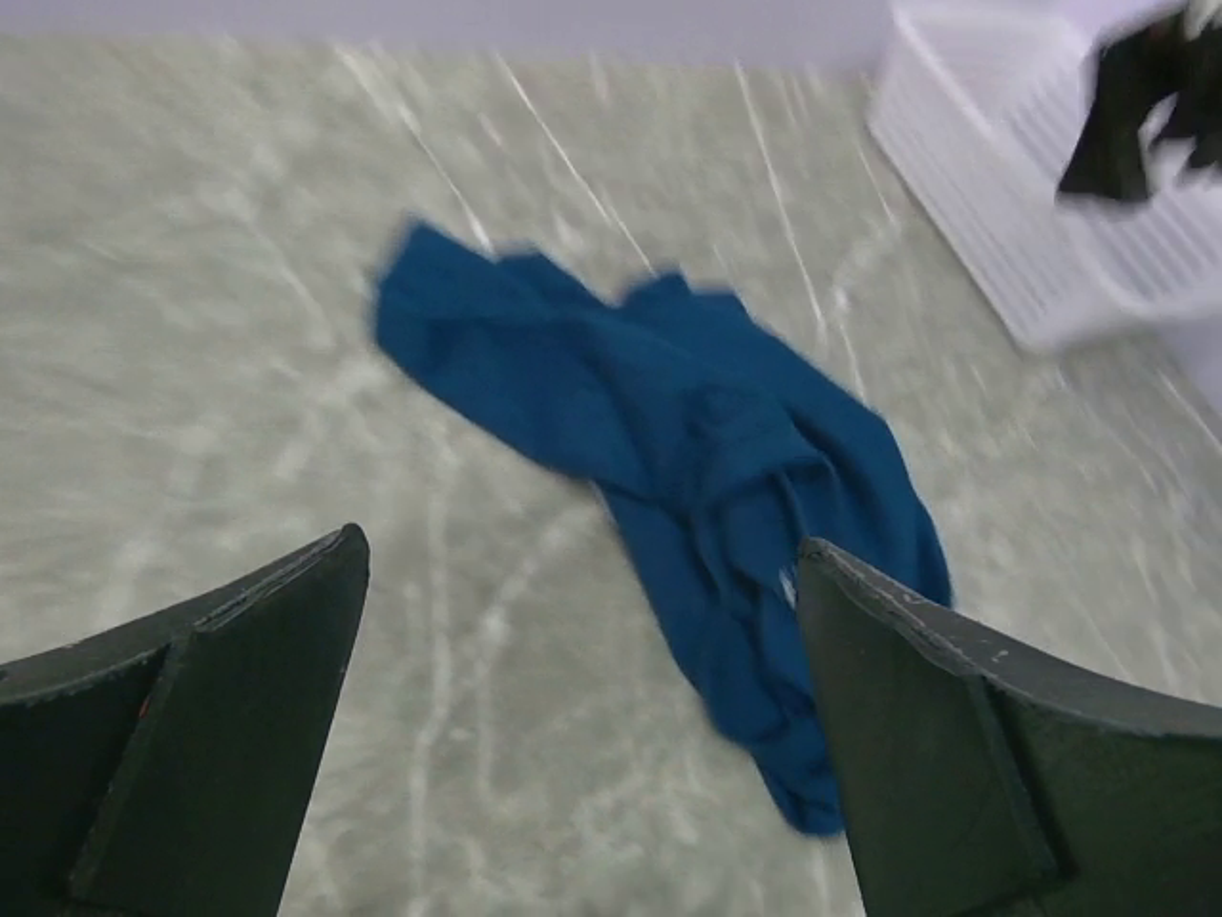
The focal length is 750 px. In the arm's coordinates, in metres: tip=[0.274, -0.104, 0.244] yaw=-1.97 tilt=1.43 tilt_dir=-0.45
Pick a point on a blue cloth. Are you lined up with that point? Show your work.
Blue cloth: pixel (722, 449)
Where the gripper would land, going straight down: (431, 750)
Error right in the picture ~ 0.114 m
Error up in the picture ~ 0.135 m
Picture right, in the arm's axes = (cos(yaw), sin(yaw)) = (cos(-1.97), sin(-1.97)) = (-0.389, -0.921)
Picture up, in the arm's axes = (-sin(yaw), cos(yaw)) = (0.921, -0.389)
Move = error right * picture right + error up * picture up = 0.114 * (-0.389, -0.921) + 0.135 * (0.921, -0.389) = (0.080, -0.158) m
Goal = tip + move = (0.274, -0.104) + (0.080, -0.158) = (0.354, -0.262) m
Distance to move = sqrt(0.080**2 + (-0.158)**2) = 0.177 m
Lined up (within 0.02 m)? 0.177 >= 0.02, so no
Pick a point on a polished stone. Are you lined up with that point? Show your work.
Polished stone: pixel (205, 199)
Where the gripper would land, going straight down: (431, 750)
Error right in the picture ~ -0.174 m
Error up in the picture ~ 0.294 m
Picture right, in the arm's axes = (cos(yaw), sin(yaw)) = (cos(-1.97), sin(-1.97)) = (-0.389, -0.921)
Picture up, in the arm's axes = (-sin(yaw), cos(yaw)) = (0.921, -0.389)
Move = error right * picture right + error up * picture up = -0.174 * (-0.389, -0.921) + 0.294 * (0.921, -0.389) = (0.338, 0.046) m
Goal = tip + move = (0.274, -0.104) + (0.338, 0.046) = (0.612, -0.058) m
Distance to move = sqrt(0.338**2 + 0.046**2) = 0.341 m
Lined up (within 0.02 m)? 0.341 >= 0.02, so no
